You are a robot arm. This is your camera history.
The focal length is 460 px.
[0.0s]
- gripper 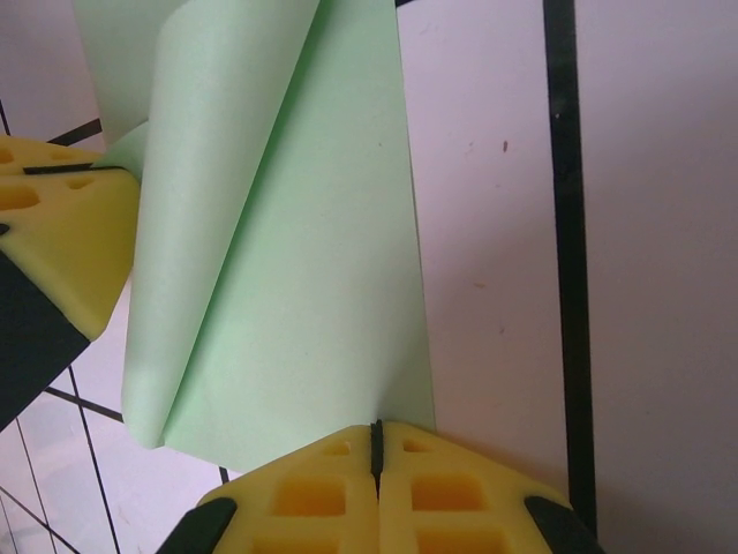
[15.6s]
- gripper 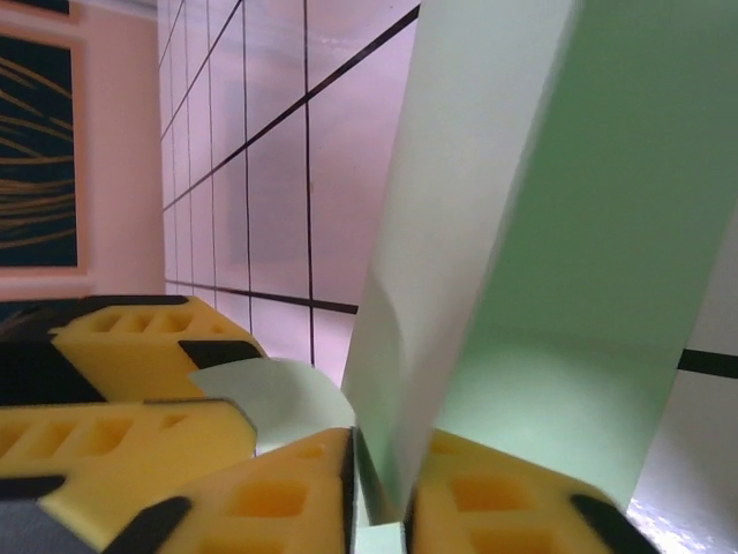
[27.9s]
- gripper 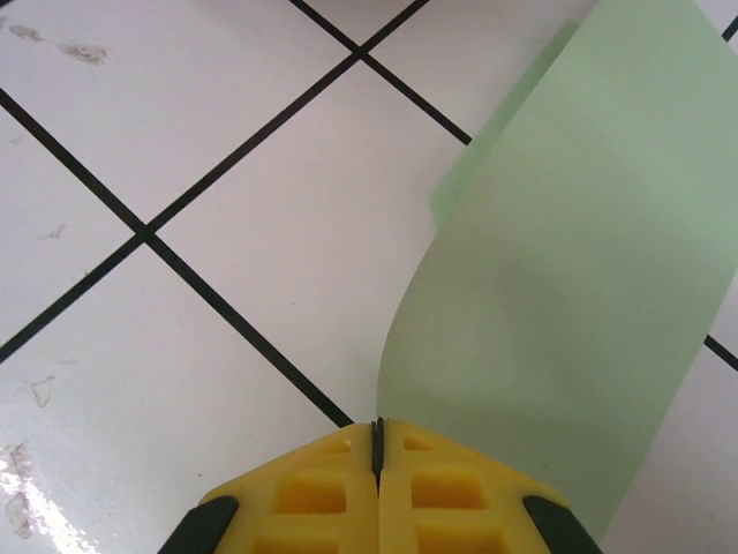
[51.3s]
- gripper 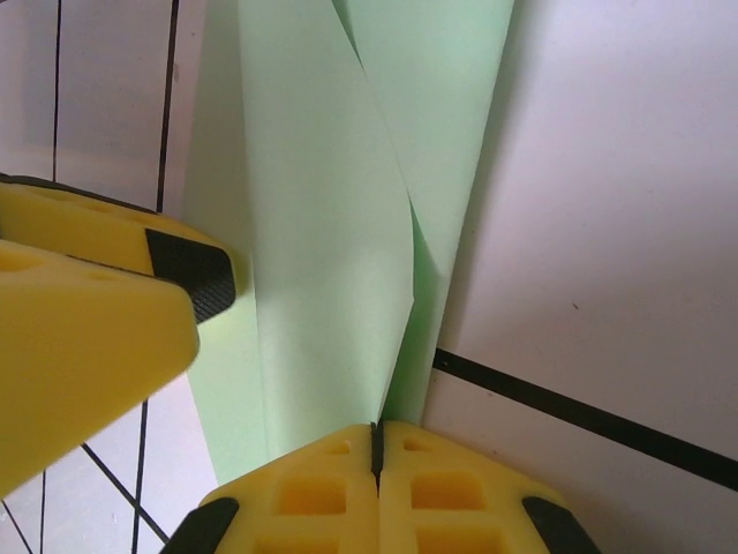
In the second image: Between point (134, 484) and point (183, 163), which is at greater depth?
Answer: point (183, 163)
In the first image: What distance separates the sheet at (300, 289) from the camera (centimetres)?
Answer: 9.8
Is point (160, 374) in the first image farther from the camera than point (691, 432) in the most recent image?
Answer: yes
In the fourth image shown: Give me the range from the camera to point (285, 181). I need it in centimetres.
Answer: 10.9
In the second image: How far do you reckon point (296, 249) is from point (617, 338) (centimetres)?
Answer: 17.1
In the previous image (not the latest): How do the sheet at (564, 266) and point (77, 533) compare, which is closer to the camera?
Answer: point (77, 533)
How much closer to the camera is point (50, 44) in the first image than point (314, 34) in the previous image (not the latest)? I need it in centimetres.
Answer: 3.0
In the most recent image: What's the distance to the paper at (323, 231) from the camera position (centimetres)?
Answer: 10.2
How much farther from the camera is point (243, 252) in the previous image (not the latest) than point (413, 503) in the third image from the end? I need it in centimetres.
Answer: 7.7
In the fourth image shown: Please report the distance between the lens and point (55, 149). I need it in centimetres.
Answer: 20.7
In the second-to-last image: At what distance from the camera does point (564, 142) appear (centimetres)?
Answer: 15.3
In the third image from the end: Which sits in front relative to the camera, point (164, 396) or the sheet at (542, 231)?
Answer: sheet at (542, 231)
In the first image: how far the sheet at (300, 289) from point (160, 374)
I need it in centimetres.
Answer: 4.9
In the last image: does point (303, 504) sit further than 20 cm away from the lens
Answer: no
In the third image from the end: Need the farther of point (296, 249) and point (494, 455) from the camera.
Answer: point (296, 249)
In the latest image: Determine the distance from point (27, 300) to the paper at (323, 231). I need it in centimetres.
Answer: 5.6
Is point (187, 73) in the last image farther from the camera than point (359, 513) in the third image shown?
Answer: yes
